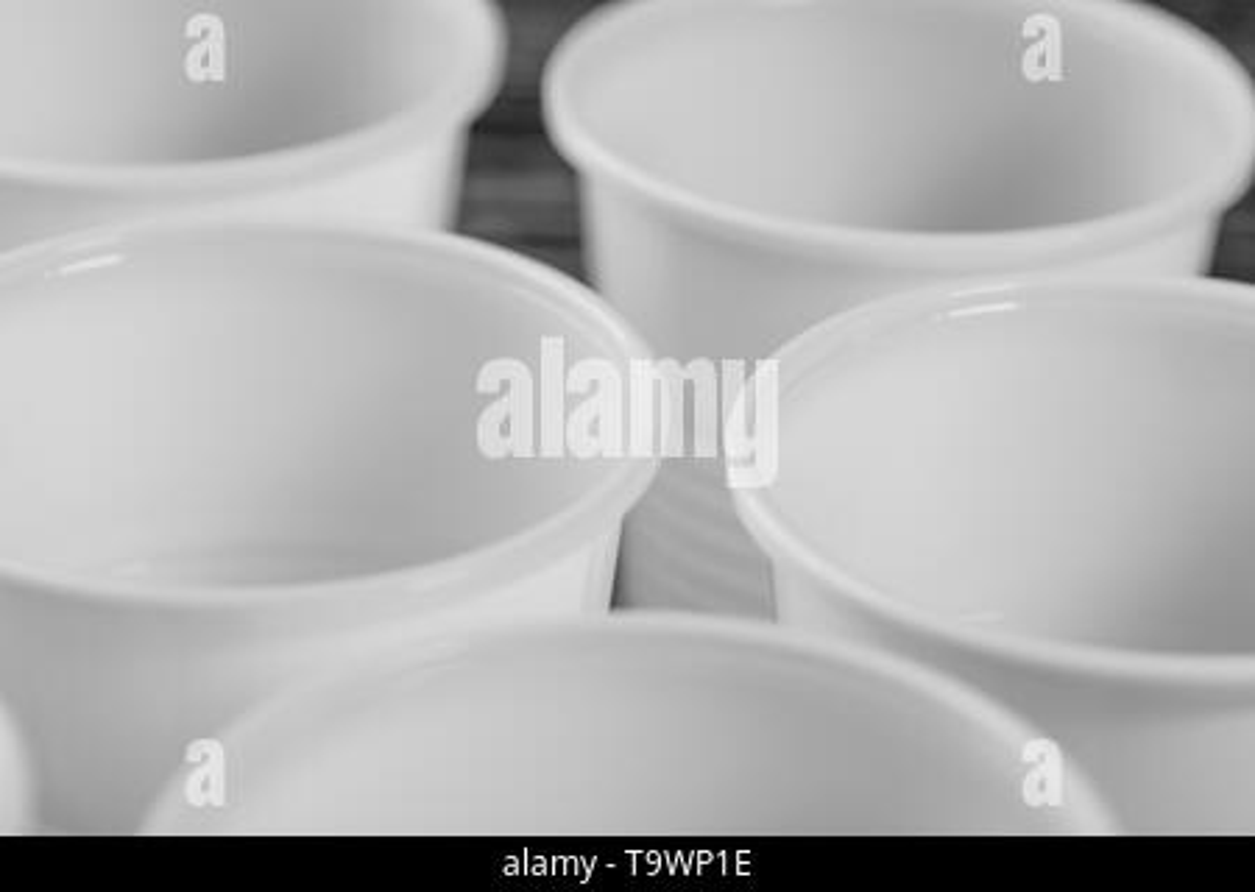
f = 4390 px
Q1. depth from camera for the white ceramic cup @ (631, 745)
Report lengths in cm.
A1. Depth: 35 cm.

